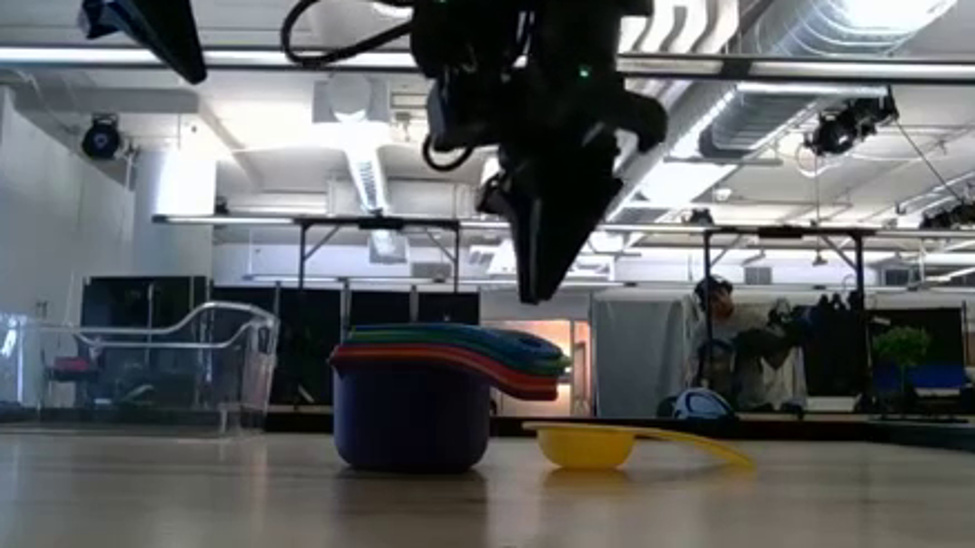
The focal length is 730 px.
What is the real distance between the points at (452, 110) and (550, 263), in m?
0.106
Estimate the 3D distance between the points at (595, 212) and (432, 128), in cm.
11.3
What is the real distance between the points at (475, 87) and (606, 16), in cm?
11.0
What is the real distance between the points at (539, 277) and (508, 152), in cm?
9.4
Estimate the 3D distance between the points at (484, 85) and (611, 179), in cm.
8.9
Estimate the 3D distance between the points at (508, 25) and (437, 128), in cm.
9.0
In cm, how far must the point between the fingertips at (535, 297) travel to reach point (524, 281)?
1.5
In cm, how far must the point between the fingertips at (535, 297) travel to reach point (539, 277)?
1.8
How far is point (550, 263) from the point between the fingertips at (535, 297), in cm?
2.5
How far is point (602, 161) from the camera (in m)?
0.414
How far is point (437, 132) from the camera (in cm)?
44.1
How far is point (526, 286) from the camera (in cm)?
45.1
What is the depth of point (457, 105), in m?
0.421
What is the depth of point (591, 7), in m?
0.442
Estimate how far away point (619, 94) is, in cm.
36.5
